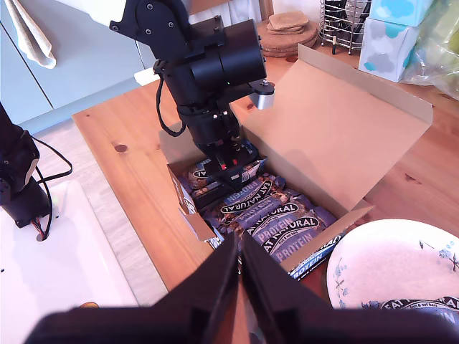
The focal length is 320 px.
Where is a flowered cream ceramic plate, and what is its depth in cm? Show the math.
Location: (389, 259)
Edge pixels: (393, 219), (393, 299)
Span in pixels = 299 - 219 = 80 px
Real span ≈ 10.1 cm
Depth = focal length × real span / span in pixels = 320 × 10.1 / 80 = 40.4 cm
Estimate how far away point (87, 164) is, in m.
1.63
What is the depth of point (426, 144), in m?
0.58
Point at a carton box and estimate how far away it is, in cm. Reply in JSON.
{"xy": [405, 12], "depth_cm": 62.3}
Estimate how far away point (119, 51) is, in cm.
189.2
